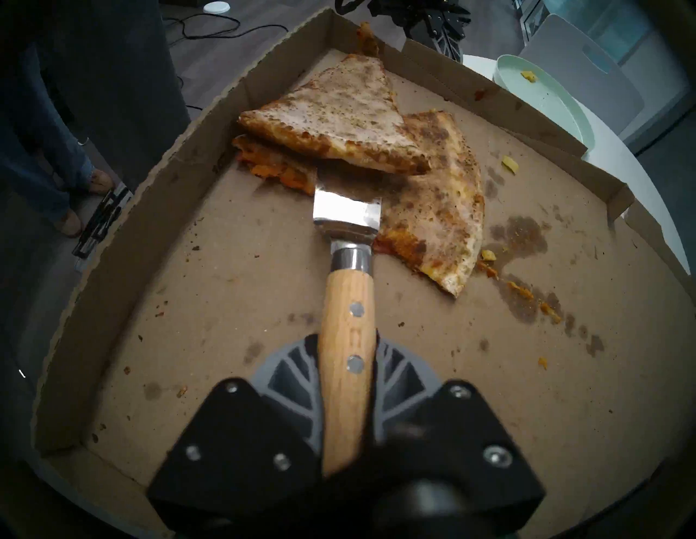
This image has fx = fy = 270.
Looking at the spatula located at (347,211) and the surface at (559,412), what sits nearer the lens is the spatula located at (347,211).
The range from the camera to the surface at (406,452) is 2.0 inches.
The distance from the camera to the surface at (357,259) is 4.8 inches.
Between the surface at (183,23) and the surface at (479,132), the one more in the foreground is the surface at (479,132).
The range from the camera to the surface at (450,328) is 7.3 inches.
